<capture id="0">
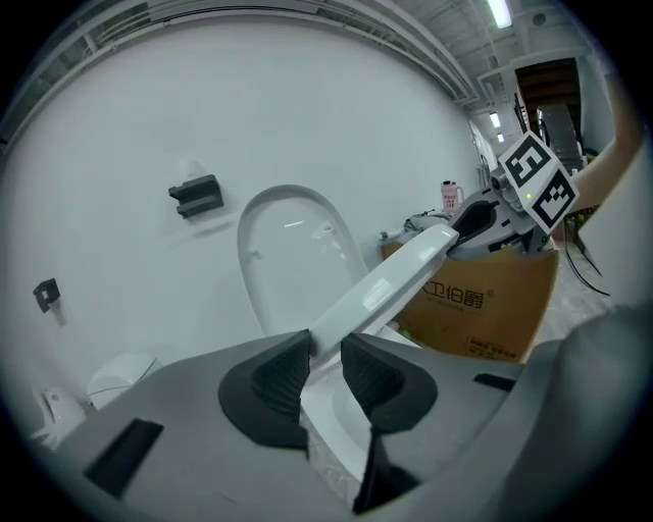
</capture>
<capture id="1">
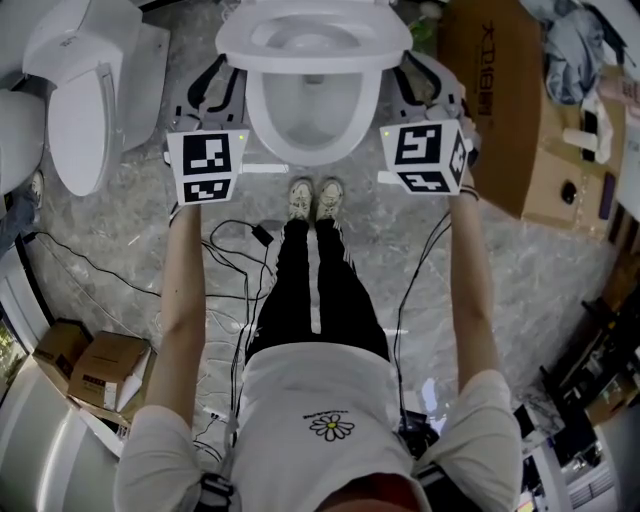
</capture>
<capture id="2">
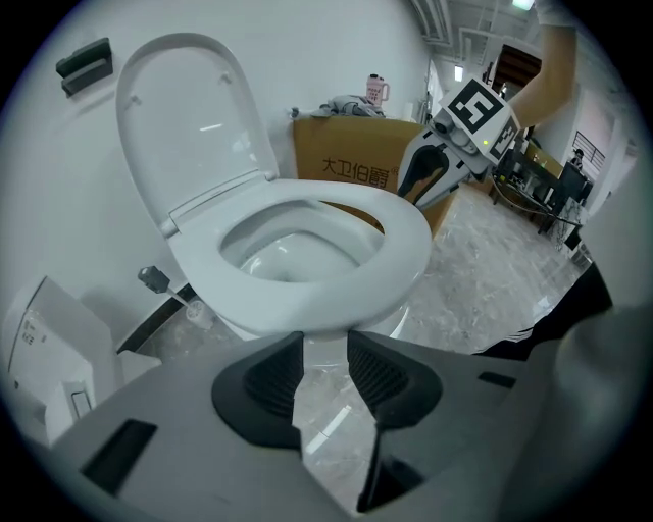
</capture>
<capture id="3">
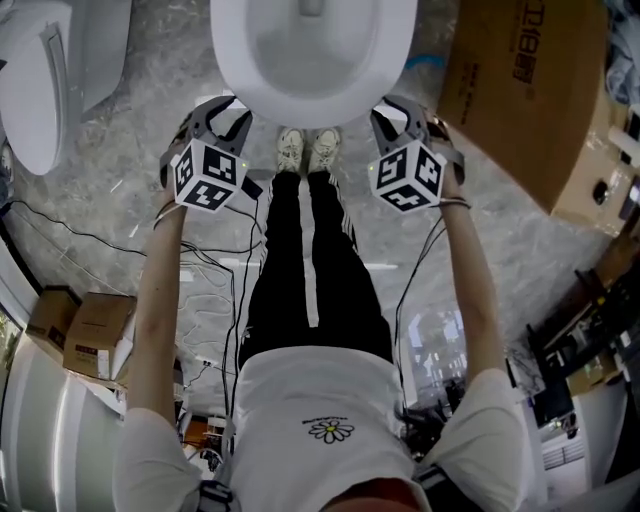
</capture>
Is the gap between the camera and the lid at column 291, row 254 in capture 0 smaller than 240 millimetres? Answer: no
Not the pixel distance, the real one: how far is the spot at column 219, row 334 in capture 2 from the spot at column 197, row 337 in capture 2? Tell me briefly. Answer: Roughly 128 millimetres in a straight line.
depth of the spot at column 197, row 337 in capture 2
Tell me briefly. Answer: 523 millimetres or so.
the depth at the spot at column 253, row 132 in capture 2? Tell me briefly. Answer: Roughly 362 millimetres.
